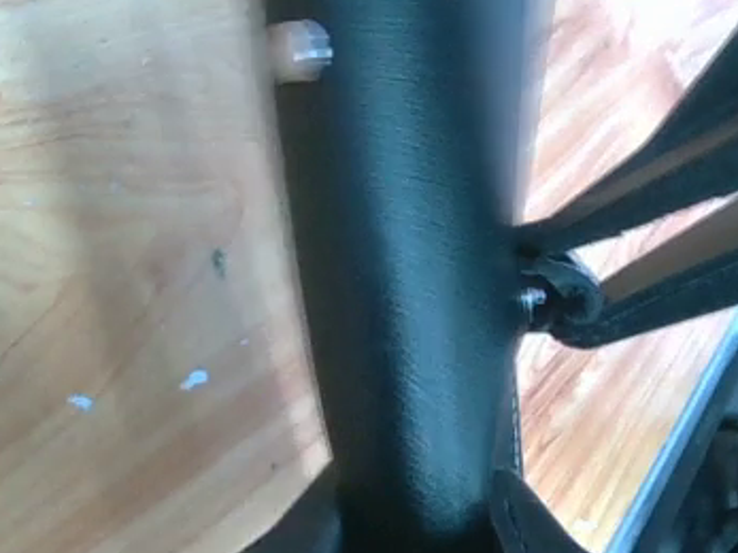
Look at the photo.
depth check: pixel column 634, row 122 vs pixel column 173, row 54, which is farther
pixel column 634, row 122
Need to know if pixel column 551, row 269 is further from the camera than pixel column 271, row 328. Reply YES or NO.
NO
Check if pixel column 702, row 439 is closer to camera than pixel column 1, row 471. Reply YES or NO.
NO
Estimate how far pixel column 551, row 269 lies from pixel column 173, row 54 in the physical scene.
about 9.8 cm
camera to pixel column 330, row 132 distance pls
about 11.2 cm
